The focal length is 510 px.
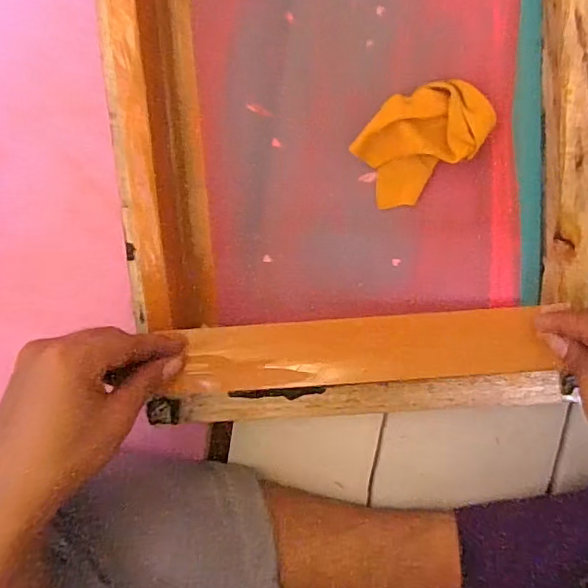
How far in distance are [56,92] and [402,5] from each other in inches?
11.34

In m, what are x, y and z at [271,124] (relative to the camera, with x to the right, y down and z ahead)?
(-0.016, -0.141, 0.407)

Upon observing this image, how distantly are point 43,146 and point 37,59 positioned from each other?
0.07 metres

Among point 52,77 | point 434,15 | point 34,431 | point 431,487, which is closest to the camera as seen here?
point 34,431

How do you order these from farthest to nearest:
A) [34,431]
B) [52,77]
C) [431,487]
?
[431,487] > [52,77] > [34,431]

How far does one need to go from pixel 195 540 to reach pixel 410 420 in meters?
0.20

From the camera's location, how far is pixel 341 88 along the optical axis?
15.58 inches

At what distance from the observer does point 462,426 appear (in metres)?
0.48

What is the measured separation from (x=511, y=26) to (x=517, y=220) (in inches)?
6.07

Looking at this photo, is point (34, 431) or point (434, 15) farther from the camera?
point (434, 15)

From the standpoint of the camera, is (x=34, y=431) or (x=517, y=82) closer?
(x=34, y=431)

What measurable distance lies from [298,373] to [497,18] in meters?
0.32

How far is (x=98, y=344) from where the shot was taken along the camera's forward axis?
0.35 m

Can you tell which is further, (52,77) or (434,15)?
(52,77)

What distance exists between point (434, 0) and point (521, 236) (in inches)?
8.00

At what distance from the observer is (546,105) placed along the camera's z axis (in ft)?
1.21

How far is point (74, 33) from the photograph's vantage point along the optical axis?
40.7 centimetres

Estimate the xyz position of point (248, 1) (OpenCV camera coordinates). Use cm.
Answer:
(-3.3, -22.7, 37.2)

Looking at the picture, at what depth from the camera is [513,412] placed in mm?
473

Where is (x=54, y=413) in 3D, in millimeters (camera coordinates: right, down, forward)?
(-141, 68, 337)

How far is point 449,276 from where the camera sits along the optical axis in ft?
1.41

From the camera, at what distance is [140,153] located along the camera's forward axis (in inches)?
15.05

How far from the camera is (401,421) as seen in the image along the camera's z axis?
48.9 centimetres
